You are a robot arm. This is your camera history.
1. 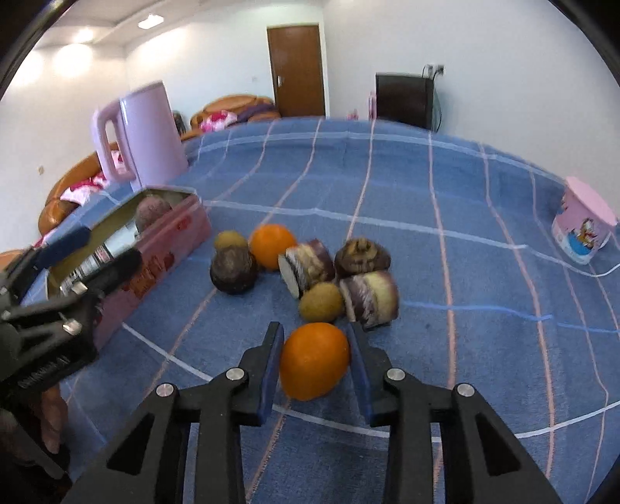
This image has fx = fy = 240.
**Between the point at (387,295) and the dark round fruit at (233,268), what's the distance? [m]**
approx 0.108 m

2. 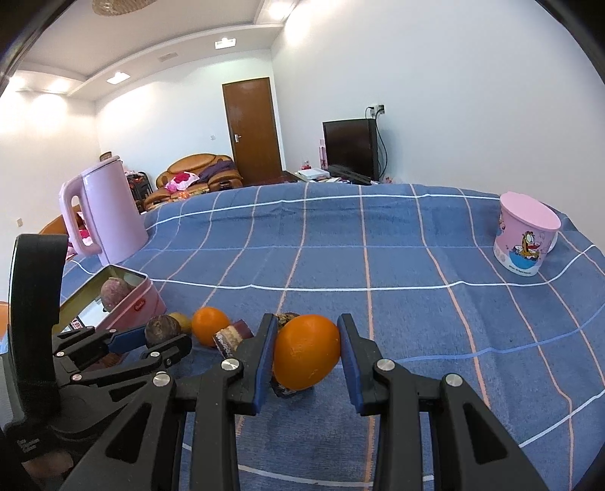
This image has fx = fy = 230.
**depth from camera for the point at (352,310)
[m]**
Maybe 0.212 m.

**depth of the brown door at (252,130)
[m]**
3.695 m or so.

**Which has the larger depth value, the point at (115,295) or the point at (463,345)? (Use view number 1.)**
The point at (115,295) is the farther one.

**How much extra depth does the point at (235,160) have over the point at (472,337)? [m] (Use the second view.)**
3.680 m.

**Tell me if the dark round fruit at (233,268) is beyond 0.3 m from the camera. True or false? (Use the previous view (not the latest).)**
false

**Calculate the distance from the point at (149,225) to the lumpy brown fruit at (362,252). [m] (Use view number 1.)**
Estimated: 0.218 m.

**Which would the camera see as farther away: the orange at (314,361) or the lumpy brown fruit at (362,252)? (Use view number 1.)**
Looks like the lumpy brown fruit.

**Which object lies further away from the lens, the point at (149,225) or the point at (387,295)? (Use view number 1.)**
The point at (149,225) sits farther back.

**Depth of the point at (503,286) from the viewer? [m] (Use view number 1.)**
Estimated at 0.150 m.

